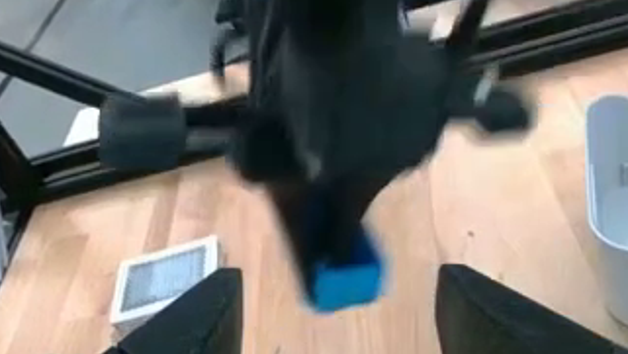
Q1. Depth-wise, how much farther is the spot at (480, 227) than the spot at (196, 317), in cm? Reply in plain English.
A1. Approximately 39.8 centimetres.

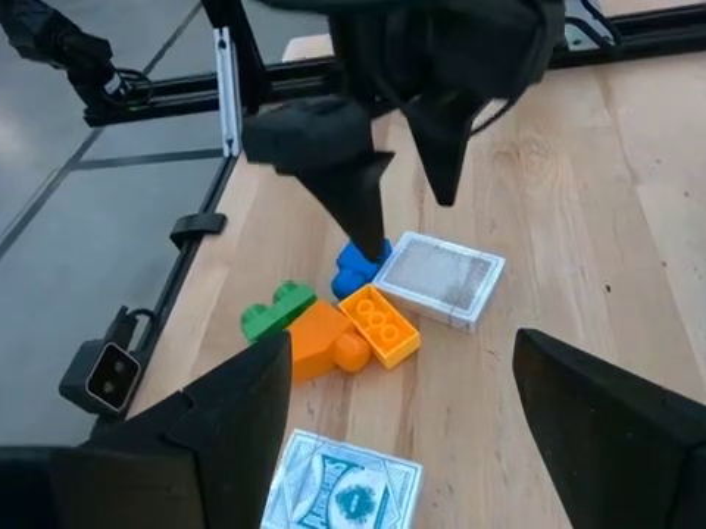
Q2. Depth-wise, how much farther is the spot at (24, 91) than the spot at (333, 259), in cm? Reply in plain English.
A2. Approximately 270.2 centimetres.

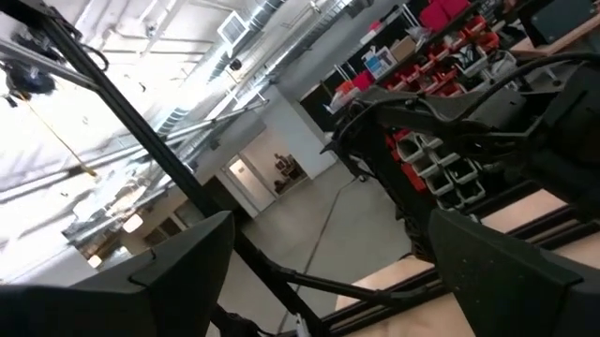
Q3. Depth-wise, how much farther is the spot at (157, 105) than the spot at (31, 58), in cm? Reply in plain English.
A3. Approximately 345.9 centimetres.

